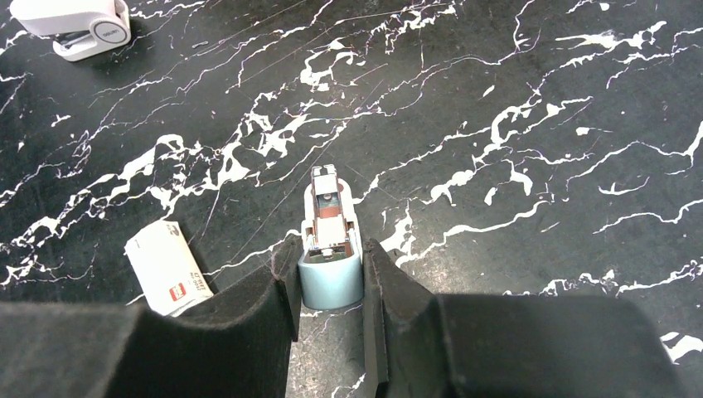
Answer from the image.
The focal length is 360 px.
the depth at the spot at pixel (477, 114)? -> 22.4 cm, roughly.
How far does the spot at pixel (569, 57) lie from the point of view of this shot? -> Approximately 22.5 cm.
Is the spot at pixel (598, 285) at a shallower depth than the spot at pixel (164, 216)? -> yes
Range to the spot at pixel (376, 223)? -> I'd say 21.5 cm.
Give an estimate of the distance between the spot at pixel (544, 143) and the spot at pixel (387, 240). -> About 11.0 cm.
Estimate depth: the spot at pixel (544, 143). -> That's 21.3 cm.
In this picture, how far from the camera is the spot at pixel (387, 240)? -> I'd say 21.1 cm.
